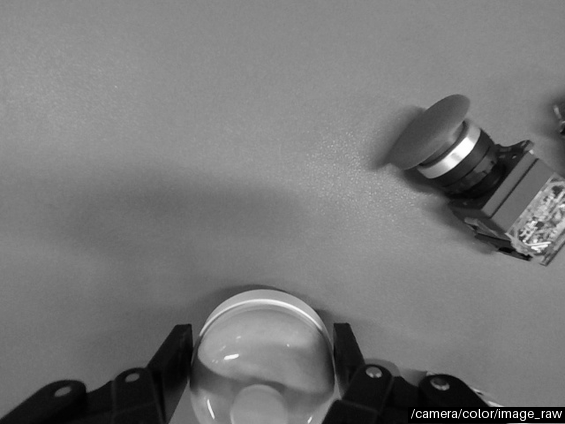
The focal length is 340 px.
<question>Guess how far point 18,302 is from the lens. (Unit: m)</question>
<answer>0.16 metres</answer>
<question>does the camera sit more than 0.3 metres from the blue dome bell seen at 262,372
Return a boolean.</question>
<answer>false</answer>
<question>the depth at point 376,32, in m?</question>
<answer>0.16 metres</answer>
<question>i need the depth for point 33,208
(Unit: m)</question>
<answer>0.16 metres</answer>
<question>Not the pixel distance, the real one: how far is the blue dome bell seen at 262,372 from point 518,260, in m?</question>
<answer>0.14 metres</answer>
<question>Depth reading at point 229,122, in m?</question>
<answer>0.16 metres</answer>
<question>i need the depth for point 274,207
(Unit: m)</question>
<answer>0.16 metres</answer>
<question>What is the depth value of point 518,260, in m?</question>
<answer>0.17 metres</answer>
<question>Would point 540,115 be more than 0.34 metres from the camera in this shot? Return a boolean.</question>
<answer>false</answer>
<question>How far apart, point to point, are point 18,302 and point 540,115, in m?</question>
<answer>0.27 metres</answer>
